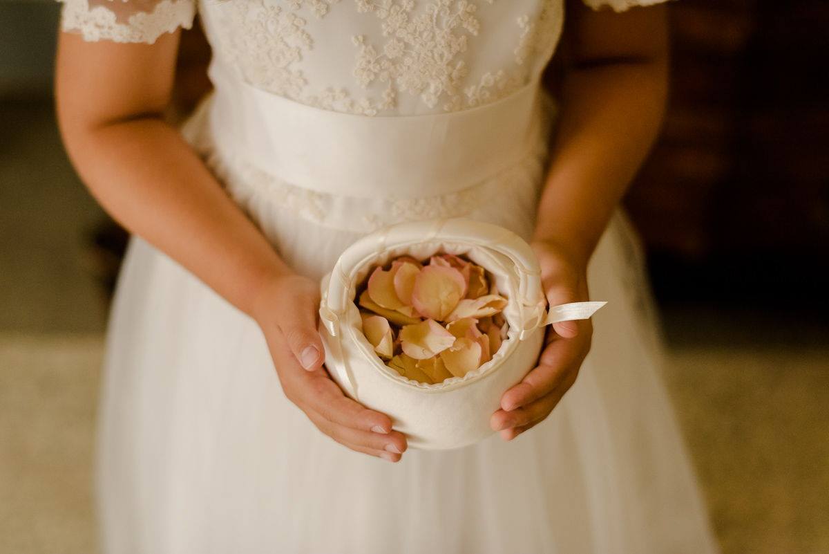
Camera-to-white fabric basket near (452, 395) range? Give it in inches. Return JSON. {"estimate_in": 22.8}
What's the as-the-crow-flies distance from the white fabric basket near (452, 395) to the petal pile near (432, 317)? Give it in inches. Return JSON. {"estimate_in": 1.9}
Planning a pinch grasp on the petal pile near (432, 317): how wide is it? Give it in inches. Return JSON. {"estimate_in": 3.5}
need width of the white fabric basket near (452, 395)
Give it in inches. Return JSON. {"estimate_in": 5.2}
